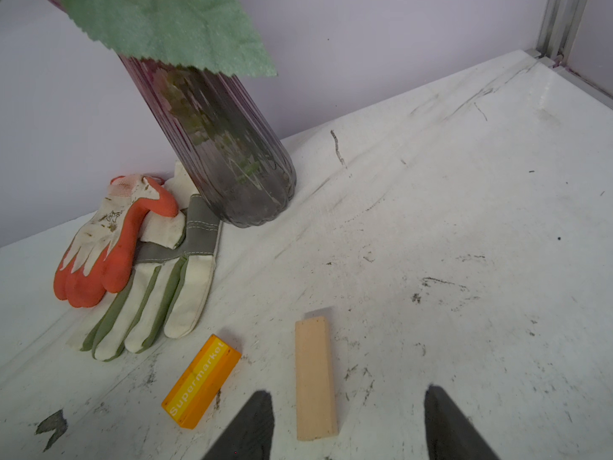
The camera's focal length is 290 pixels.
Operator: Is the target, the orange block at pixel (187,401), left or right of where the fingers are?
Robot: From what I can see, left.
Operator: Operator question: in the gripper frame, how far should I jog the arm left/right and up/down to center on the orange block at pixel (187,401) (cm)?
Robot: Shift 11.6 centimeters to the left and 11.0 centimeters down.
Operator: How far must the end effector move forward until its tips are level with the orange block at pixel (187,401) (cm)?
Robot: Approx. 7.9 centimeters.
